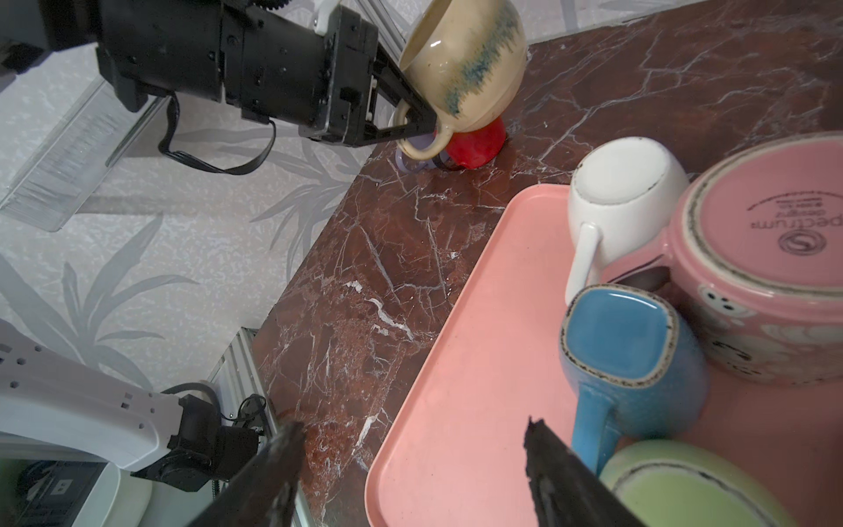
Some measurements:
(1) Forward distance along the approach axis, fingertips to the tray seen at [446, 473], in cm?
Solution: 10.5 cm.
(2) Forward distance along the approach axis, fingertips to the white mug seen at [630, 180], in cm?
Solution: 12.7 cm.
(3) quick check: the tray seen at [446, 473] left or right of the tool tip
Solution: Right.
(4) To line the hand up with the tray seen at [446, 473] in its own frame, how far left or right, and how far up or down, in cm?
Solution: Right: 3.6 cm, then down: 20.1 cm.
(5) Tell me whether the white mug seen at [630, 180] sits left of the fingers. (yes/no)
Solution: No.
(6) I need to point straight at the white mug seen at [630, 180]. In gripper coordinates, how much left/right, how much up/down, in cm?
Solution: Right: 14.1 cm, then up: 4.8 cm.
